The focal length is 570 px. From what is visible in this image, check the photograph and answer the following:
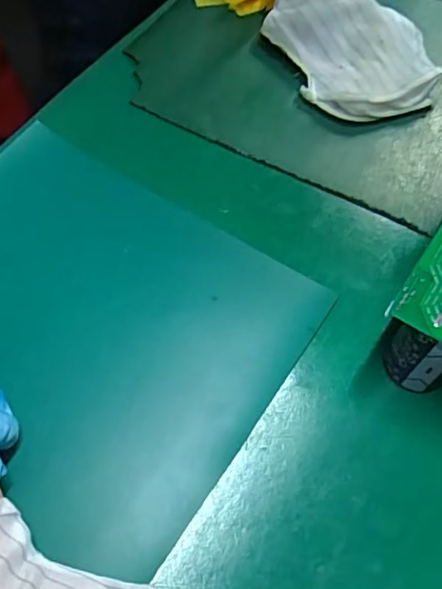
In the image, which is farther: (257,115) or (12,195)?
(257,115)

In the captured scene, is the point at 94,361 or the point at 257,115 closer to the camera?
the point at 94,361

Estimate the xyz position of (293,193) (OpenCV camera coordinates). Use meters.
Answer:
(0.047, -0.065, 0.376)

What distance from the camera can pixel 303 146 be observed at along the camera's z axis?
39.9 centimetres

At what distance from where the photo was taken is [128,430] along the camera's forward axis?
286mm

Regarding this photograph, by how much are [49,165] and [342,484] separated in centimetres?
26.0

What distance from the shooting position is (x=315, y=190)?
37.9 centimetres

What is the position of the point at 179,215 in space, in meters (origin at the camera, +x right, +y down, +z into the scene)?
(-0.026, -0.050, 0.359)

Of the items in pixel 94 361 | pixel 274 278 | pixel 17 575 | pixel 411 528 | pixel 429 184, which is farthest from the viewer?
pixel 429 184

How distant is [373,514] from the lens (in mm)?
277

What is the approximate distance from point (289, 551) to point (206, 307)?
13.5cm

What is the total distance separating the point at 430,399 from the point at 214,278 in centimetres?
13.7

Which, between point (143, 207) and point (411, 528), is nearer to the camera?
point (411, 528)

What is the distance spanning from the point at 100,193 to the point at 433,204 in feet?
0.710

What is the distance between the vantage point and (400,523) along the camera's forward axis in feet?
0.908

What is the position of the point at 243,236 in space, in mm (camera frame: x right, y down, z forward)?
(13, -36, 354)

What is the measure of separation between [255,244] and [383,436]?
13.4cm

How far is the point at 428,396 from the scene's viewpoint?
0.313 metres

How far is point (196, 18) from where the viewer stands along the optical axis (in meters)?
0.462

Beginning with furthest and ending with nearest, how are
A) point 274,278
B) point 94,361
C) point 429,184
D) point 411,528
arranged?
point 429,184 → point 274,278 → point 94,361 → point 411,528

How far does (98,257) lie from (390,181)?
198 millimetres

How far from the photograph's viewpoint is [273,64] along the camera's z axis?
0.434 m

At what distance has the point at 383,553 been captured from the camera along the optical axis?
268mm
